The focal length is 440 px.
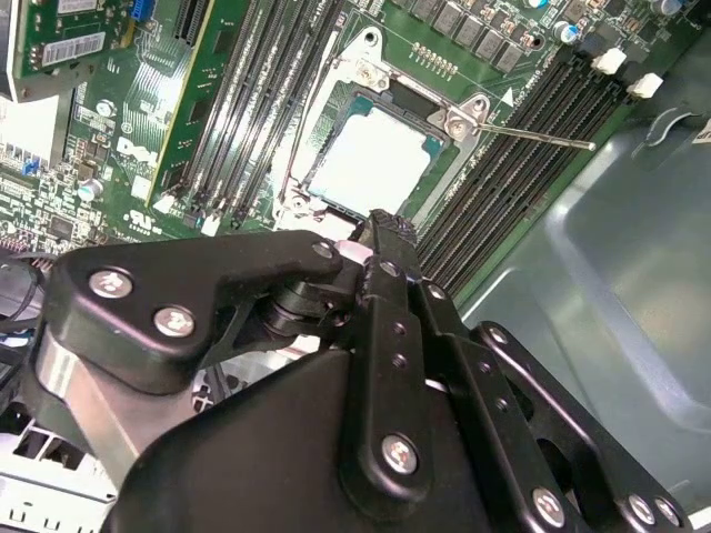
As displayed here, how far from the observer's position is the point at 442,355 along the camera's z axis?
10.1 cm

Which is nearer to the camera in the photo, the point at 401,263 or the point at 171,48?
the point at 401,263

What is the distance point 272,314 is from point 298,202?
0.122m

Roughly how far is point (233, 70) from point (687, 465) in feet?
0.696

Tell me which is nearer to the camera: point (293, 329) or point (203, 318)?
point (203, 318)

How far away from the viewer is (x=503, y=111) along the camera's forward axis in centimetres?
19.8

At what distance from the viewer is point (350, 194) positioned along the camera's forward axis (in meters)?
0.215

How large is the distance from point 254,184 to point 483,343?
14.7cm

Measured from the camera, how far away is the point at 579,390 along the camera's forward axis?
0.167 m

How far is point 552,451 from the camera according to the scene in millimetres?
98

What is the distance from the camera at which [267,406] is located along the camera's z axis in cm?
6.7

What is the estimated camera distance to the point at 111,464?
61mm

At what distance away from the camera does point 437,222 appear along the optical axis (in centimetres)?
23.0

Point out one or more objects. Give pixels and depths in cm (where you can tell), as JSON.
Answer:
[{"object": "cpu", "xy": [369, 158], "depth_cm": 20.4}, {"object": "thin wire locking lever", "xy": [543, 138]}]

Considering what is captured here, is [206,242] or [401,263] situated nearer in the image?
[206,242]

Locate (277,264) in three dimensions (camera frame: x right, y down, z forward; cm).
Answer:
(-1.7, 0.0, 9.8)

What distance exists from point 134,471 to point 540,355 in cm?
17.7

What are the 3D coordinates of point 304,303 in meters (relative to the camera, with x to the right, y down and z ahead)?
(-0.012, 0.010, 0.107)
